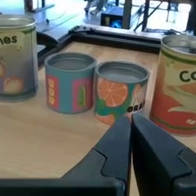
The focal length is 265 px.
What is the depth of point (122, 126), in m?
0.091
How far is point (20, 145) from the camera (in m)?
0.269
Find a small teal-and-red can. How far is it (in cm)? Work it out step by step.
Position in the image: (71, 83)
Opposite edges: (45, 80), (92, 84)
Size in the image = √((92 - 45)² + (84 - 80)²) = 47 px
True size ≈ 5.5 cm
Depth = focal length · true size / size in the image = 265 · 5.5 / 47 = 31.0 cm
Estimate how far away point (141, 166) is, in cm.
8.5
